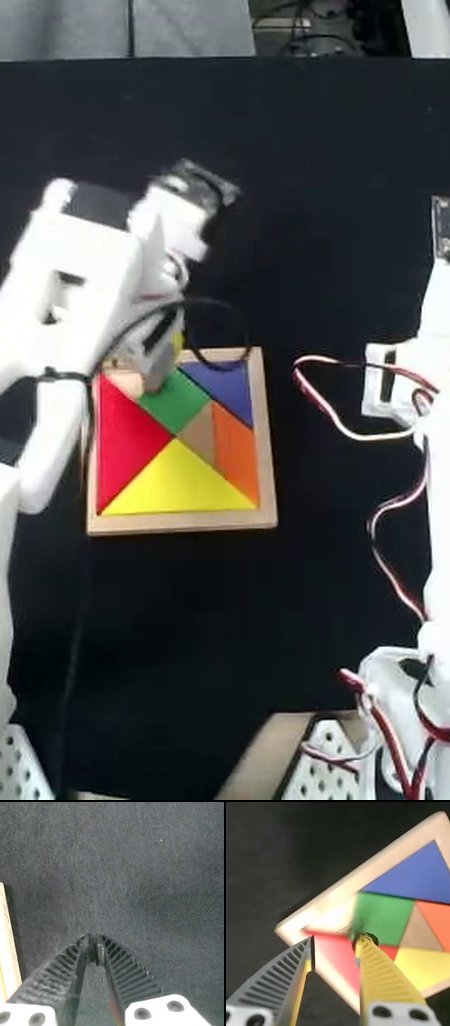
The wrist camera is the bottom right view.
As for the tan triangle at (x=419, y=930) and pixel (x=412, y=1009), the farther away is the tan triangle at (x=419, y=930).
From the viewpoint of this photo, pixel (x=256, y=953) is six inches away.
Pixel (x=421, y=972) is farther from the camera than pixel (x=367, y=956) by two inches.
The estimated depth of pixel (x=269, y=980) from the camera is three inches.
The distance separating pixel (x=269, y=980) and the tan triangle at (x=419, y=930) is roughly four inches.
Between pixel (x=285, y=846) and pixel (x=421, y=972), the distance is five inches.
